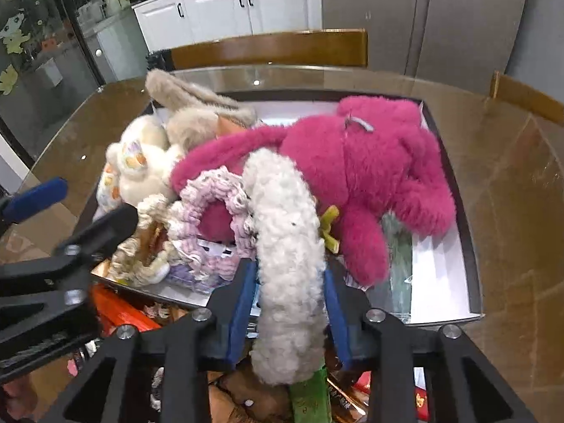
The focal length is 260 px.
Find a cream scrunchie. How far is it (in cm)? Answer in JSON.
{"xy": [146, 243], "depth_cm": 16.3}
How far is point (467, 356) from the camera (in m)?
0.051
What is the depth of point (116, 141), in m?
0.303
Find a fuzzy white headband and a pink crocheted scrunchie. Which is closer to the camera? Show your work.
Fuzzy white headband: at (288, 243), depth ≈ 10.9 cm
Pink crocheted scrunchie: at (209, 218), depth ≈ 15.4 cm
Comparison: 10.9 < 15.4
Closer to the camera: fuzzy white headband
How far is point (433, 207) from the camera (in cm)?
13.9
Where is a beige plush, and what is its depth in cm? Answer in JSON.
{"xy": [192, 109], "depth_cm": 20.4}
